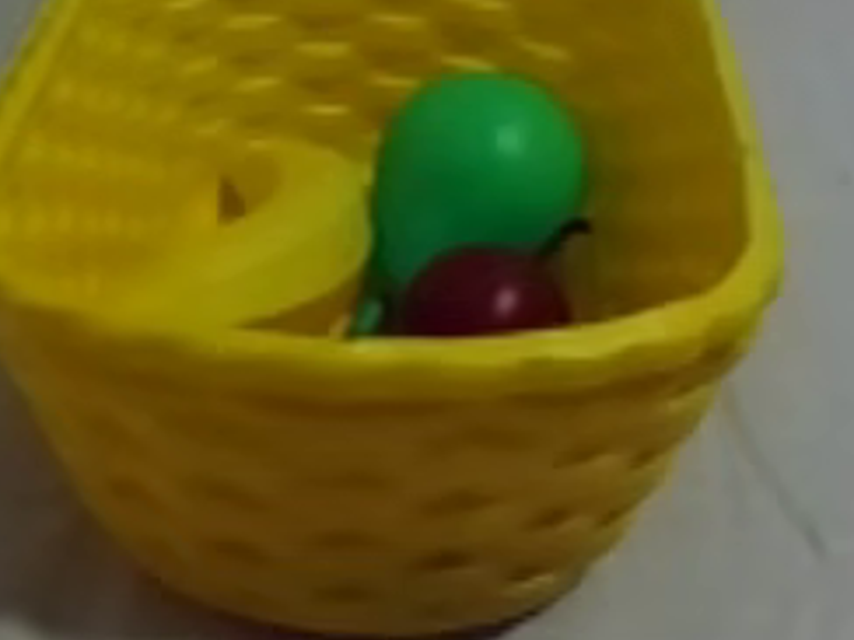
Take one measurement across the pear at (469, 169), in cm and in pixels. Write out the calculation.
Actual size ~ 6.8 cm
Edge pixels: (372, 200), (579, 136)
Size in the image = sqrt((579 - 372)**2 + (200 - 136)**2) = 217 px
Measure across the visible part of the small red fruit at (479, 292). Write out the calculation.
Actual size ~ 4.3 cm
Edge pixels: (407, 292), (561, 292)
Size in the image = 561 - 407 = 154 px
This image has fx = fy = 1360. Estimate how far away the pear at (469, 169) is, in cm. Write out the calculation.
Distance from the camera = focal length * actual size / size in the image = 1360 * 6.8 / 217 = 42.6 cm
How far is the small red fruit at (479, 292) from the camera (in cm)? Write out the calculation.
Distance from the camera = focal length * actual size / size in the image = 1360 * 4.3 / 154 = 38.0 cm
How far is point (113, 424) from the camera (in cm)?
29.2
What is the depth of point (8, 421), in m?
0.41
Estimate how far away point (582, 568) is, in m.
0.33
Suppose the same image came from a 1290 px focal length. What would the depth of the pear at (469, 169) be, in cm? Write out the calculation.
Distance from the camera = focal length * actual size / size in the image = 1290 * 6.8 / 217 = 40.4 cm
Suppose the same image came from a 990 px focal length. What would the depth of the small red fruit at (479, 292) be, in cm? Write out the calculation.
Distance from the camera = focal length * actual size / size in the image = 990 * 4.3 / 154 = 27.6 cm
